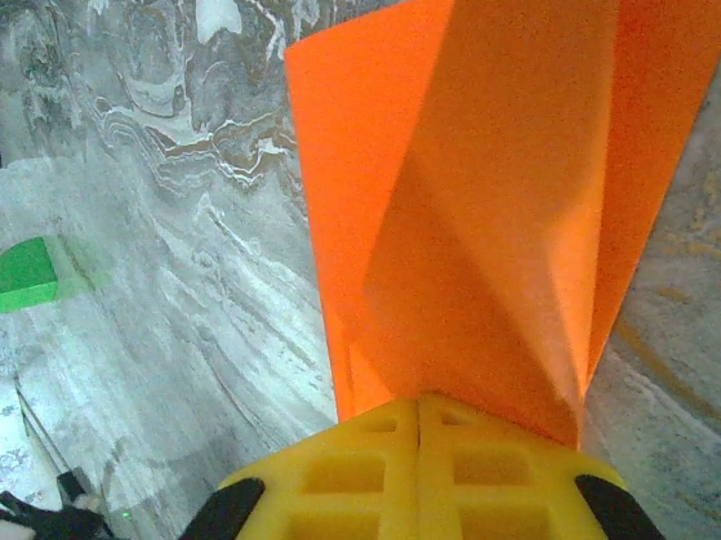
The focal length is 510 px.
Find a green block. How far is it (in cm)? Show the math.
Location: (29, 272)
Endpoints: (15, 243), (32, 306)
Size in pixels = √((32 − 15)² + (306 − 243)²) = 65 px
Physical size ≈ 3.9 cm
Distance from the camera = focal length × physical size ÷ size in pixels = 510 × 3.9 ÷ 65 = 30.6 cm
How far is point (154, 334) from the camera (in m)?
0.196
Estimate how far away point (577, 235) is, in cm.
6.5
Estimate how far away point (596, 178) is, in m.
0.062
